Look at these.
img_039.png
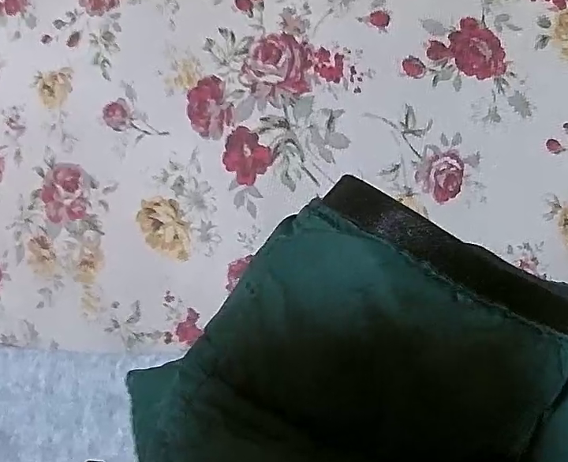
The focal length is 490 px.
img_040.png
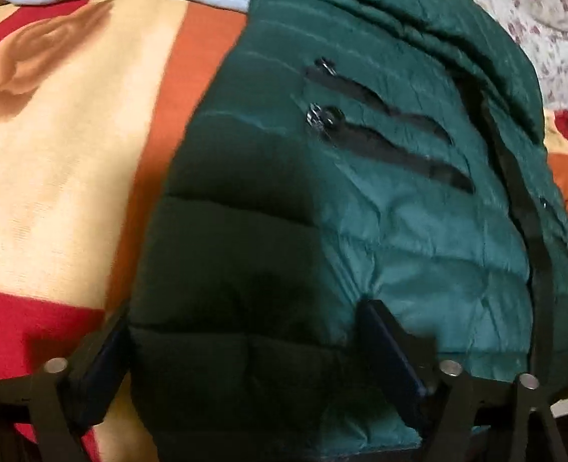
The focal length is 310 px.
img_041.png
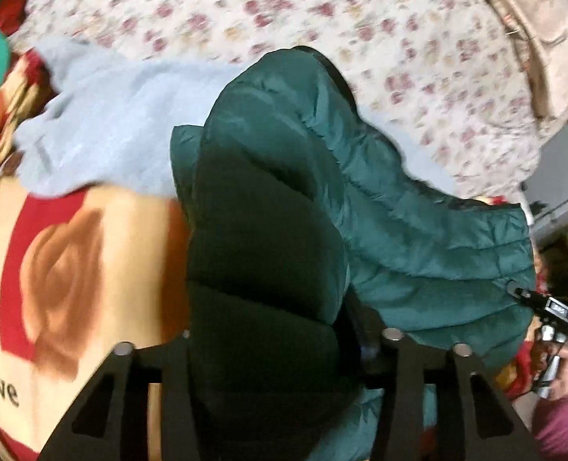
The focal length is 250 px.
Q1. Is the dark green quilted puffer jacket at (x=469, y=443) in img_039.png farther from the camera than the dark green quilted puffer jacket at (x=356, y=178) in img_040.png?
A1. nope

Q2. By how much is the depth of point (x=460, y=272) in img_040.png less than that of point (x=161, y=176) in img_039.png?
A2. 7.8 cm

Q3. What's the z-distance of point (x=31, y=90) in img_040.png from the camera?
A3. 10.9 cm

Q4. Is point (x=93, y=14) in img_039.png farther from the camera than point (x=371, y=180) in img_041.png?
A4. yep

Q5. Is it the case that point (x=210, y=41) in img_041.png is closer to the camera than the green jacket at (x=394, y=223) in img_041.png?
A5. nope

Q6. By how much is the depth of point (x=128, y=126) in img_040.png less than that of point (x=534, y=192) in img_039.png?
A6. 5.0 cm

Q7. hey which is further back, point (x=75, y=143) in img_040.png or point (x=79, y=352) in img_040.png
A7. point (x=75, y=143) in img_040.png

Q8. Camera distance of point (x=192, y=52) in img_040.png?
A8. 16.5 cm

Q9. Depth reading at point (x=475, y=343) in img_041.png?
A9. 14.6 cm

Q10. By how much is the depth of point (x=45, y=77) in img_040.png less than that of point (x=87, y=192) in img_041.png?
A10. 5.9 cm

